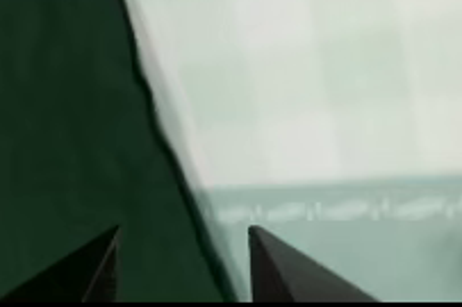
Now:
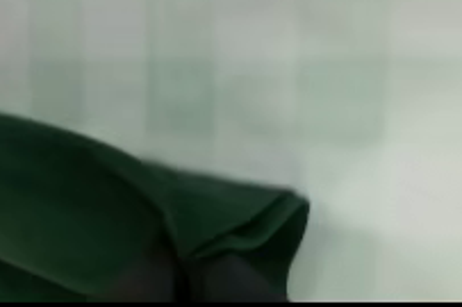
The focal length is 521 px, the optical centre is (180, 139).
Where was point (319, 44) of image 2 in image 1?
out of view
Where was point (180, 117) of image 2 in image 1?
out of view
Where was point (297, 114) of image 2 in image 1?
out of view
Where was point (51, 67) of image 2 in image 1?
out of view
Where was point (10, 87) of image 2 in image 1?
out of view
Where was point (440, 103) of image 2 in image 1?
out of view
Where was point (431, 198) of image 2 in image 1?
out of view
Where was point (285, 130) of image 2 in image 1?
out of view
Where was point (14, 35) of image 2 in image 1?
out of view
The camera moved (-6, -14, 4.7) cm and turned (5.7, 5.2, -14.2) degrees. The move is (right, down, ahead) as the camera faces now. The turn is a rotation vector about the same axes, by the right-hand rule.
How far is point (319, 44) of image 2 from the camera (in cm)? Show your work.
In image 1: out of view, so can't triangulate
Depth: about 22.8 cm
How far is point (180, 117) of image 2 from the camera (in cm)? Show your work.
In image 1: out of view, so can't triangulate
Depth: about 26.5 cm
